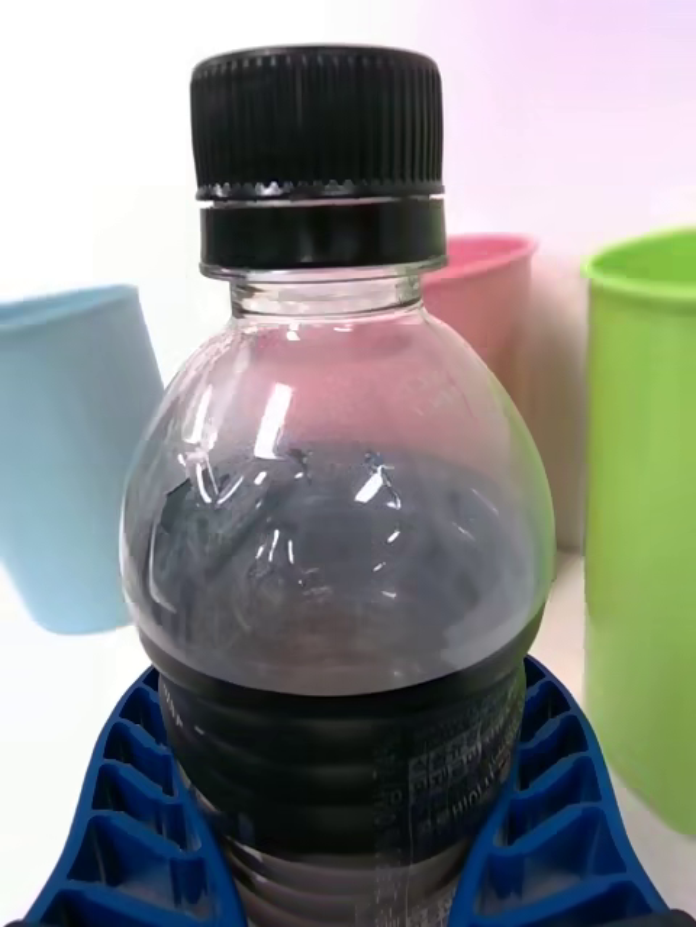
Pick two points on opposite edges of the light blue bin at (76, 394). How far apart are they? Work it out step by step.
Physical size ≈ 26.5 cm
Edges: (81, 291), (81, 632)
Size in the image = 632 - 291 = 341 px
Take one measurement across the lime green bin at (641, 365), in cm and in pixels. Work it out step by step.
Physical size ≈ 24.1 cm
Edges: (640, 239), (640, 795)
Size in the image = 795 - 239 = 556 px
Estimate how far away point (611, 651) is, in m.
0.236
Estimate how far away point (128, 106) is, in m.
0.474
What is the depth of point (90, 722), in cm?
33.4
